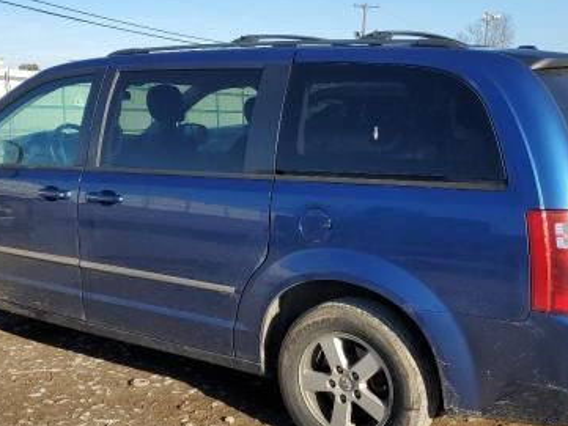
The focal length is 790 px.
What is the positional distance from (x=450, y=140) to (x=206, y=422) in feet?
6.16

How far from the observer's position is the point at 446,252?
3.20m

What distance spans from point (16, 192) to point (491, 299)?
2.93 metres

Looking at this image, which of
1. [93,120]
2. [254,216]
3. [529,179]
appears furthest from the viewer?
[93,120]

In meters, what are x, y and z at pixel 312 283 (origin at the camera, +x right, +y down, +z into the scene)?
(0.13, 0.32, 3.60)

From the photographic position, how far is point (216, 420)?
4.01 m

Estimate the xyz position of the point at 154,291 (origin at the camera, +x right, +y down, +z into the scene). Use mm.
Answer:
(-681, 415, 4095)

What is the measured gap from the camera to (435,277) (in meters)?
3.24

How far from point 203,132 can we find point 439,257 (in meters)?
1.46

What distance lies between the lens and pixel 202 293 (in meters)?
3.91

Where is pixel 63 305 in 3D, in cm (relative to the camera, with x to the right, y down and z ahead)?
(-130, 55, 456)

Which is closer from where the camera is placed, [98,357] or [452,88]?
[452,88]

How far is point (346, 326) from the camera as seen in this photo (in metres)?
3.48

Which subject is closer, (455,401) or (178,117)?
(455,401)

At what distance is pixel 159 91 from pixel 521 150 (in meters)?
1.99

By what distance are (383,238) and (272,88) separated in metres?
0.95

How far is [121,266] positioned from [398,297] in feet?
5.29

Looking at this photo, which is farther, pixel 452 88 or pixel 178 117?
pixel 178 117

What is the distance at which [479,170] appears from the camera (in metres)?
3.21

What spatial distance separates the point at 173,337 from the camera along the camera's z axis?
4108 millimetres

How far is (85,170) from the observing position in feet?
14.4

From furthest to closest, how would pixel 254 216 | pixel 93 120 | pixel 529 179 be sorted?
pixel 93 120, pixel 254 216, pixel 529 179

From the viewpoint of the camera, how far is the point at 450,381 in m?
3.31
